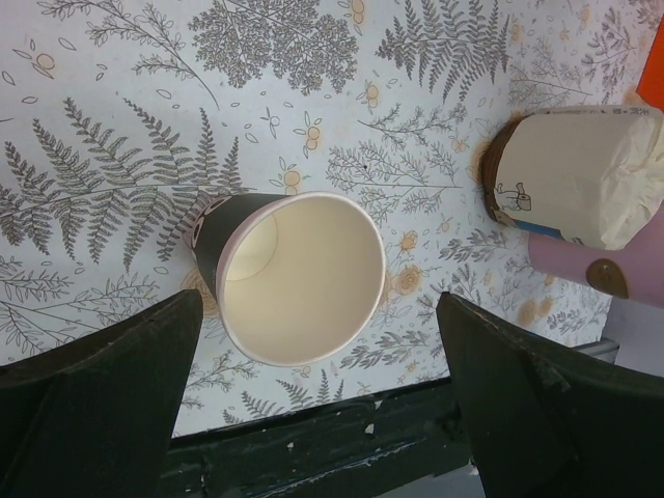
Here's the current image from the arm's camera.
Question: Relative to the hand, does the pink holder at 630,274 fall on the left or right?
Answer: right

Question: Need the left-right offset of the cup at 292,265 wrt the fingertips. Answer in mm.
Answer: left 21 millimeters

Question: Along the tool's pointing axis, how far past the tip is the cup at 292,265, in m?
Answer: 0.090 meters

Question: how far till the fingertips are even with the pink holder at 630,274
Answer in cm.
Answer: 15.3 centimeters

